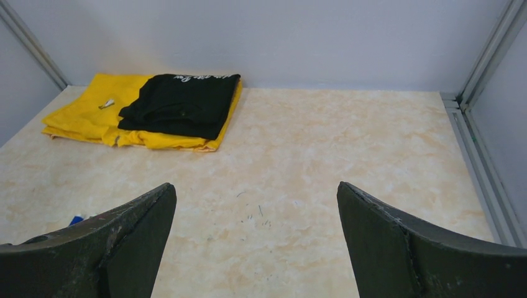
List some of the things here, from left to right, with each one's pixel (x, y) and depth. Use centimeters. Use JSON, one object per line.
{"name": "yellow cloth", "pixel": [93, 117], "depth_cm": 70.7}
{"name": "black cloth", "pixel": [168, 103], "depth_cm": 67.1}

